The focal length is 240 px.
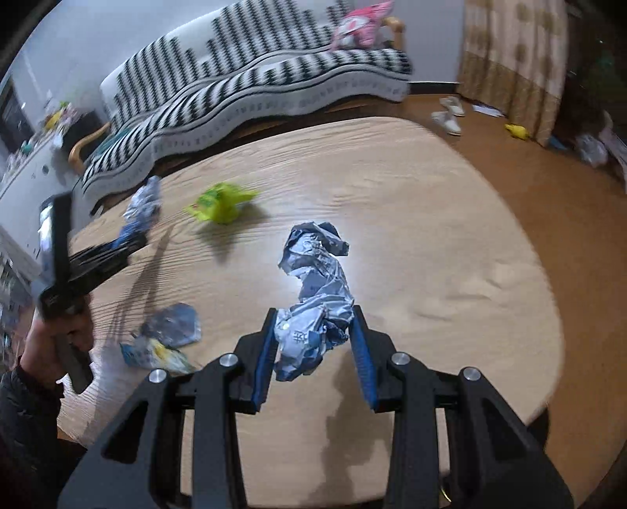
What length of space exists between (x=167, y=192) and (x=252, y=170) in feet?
0.626

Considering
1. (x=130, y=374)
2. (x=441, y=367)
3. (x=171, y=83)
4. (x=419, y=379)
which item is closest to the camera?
(x=419, y=379)

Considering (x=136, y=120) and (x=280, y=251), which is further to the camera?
(x=136, y=120)

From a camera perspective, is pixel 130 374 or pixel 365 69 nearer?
pixel 130 374

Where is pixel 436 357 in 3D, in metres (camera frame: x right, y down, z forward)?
(0.101, 0.084, 0.168)

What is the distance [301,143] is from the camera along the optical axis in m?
0.378

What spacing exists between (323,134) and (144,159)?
2.750 feet

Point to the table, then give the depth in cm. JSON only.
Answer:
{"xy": [451, 243], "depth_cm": 22.2}

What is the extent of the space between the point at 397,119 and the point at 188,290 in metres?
0.446

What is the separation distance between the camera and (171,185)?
0.406m

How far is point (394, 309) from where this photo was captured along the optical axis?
199mm

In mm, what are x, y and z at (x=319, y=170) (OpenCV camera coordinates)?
(8, -122, 325)

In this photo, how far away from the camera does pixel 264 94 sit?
2.316 feet

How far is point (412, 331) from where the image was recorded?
18.5 centimetres

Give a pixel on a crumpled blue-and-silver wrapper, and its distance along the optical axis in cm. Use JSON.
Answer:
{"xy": [318, 274], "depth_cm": 12.5}

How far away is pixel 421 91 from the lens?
141.9 cm

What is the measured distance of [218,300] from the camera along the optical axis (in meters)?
0.238

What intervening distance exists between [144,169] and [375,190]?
3.258ft

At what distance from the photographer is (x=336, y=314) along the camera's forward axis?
0.110 meters
